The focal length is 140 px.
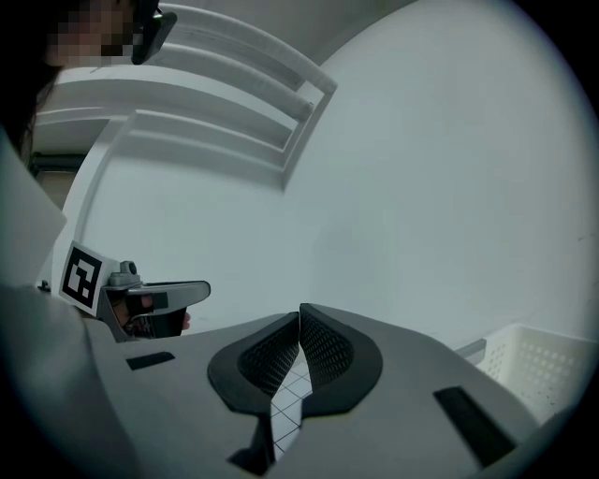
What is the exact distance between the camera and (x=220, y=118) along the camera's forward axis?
0.65 m

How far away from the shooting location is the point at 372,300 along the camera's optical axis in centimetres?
35.8

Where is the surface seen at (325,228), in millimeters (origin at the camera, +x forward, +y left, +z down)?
(535, -91, -39)

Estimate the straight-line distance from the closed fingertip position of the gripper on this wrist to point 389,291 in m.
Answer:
0.34

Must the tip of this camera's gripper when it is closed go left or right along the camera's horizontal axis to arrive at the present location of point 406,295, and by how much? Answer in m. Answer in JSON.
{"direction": "right", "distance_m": 0.268}

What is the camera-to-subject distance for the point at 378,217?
1.221 feet

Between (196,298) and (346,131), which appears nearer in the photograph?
(196,298)

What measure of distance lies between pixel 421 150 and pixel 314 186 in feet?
1.39

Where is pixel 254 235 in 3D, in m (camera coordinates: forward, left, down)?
(0.672, 0.231, -0.018)

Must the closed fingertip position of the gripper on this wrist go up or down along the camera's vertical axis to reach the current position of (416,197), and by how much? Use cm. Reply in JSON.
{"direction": "up", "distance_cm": 15.7}

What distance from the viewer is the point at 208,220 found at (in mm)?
548

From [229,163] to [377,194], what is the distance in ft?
2.37

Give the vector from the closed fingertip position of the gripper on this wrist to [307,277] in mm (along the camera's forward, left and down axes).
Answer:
(481, -33, 111)

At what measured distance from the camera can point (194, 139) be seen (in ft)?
1.78

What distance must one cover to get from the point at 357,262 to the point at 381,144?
386 millimetres

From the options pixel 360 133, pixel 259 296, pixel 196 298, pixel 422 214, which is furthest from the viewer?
pixel 259 296

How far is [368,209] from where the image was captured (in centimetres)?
40.1

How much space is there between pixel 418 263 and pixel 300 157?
2.396ft

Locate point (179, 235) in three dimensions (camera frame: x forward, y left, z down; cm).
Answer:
(46.2, 48.8, -1.4)

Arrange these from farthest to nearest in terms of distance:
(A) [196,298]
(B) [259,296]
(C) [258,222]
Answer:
(C) [258,222] > (B) [259,296] > (A) [196,298]

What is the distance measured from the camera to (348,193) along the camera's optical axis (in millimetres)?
463

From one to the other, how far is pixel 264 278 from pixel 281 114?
3.431ft

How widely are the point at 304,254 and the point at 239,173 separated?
55.0 centimetres

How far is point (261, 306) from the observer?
608 mm

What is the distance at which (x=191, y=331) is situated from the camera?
0.40 meters

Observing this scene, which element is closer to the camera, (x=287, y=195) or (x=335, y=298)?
(x=335, y=298)
